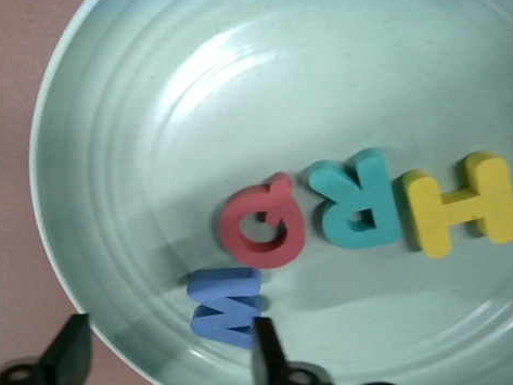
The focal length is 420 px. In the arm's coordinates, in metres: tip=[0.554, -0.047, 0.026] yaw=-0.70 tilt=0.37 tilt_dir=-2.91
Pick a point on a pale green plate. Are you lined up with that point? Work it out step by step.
Pale green plate: pixel (97, 251)
Where the gripper would land: (188, 304)
Offset right in the image: about -0.038 m
Offset up in the image: about 0.028 m
Image right, in the arm's axes = (cos(yaw), sin(yaw)) = (cos(-0.70), sin(-0.70)) = (0.765, -0.644)
Image up, in the arm's axes = (-sin(yaw), cos(yaw)) = (0.644, 0.765)
Move = offset right * image right + offset up * image up = -0.038 * (0.765, -0.644) + 0.028 * (0.644, 0.765) = (-0.011, 0.046) m
New position = tip + move = (0.554, -0.047) + (-0.011, 0.046) = (0.543, -0.001) m
Distance to move = sqrt((-0.011)^2 + 0.046^2) = 0.047 m
Lined up (within 0.02 m)? 0.047 >= 0.02, so no
